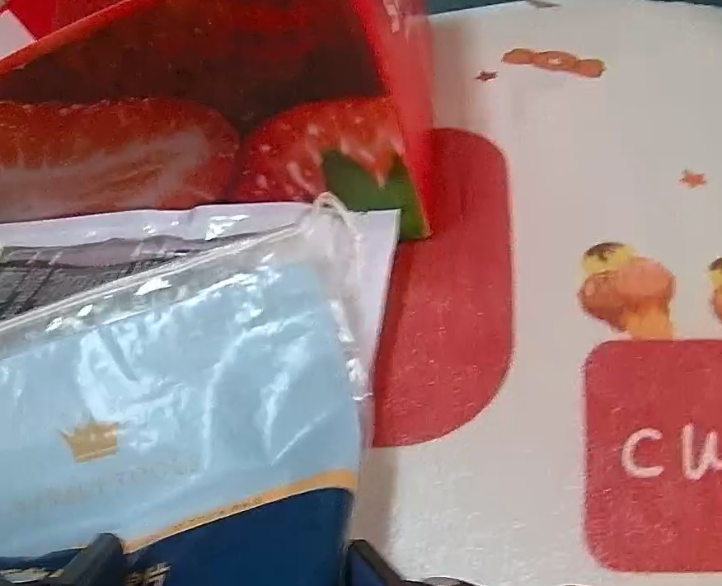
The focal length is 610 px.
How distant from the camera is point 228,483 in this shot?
0.14m

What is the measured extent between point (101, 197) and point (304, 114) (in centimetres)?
10.4

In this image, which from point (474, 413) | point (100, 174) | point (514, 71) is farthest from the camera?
point (514, 71)

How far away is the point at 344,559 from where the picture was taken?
12.7 centimetres

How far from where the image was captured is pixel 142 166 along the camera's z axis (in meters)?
0.24

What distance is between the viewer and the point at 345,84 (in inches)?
8.07

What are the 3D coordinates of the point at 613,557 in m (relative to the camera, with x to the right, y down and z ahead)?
(0.073, 0.068, 0.149)

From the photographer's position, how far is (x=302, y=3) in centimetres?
18.3

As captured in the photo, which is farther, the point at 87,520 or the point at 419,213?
the point at 419,213

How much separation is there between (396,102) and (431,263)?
6.6cm

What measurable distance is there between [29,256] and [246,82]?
0.12 m

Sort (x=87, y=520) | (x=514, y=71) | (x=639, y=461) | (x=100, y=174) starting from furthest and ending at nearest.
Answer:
1. (x=514, y=71)
2. (x=100, y=174)
3. (x=639, y=461)
4. (x=87, y=520)

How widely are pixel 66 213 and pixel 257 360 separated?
158 mm

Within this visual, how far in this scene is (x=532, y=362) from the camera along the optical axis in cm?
20.1

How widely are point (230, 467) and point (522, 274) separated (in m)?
0.14

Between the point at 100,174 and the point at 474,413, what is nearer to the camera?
the point at 474,413

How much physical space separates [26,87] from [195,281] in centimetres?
12.0

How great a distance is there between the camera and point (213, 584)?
4.66 inches

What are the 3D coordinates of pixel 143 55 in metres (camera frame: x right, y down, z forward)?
(-0.072, -0.088, 0.200)

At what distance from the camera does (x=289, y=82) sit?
0.678ft

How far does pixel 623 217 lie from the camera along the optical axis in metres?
0.23

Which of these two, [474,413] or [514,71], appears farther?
[514,71]

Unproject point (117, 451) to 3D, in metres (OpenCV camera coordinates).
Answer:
(-0.064, 0.041, 0.151)
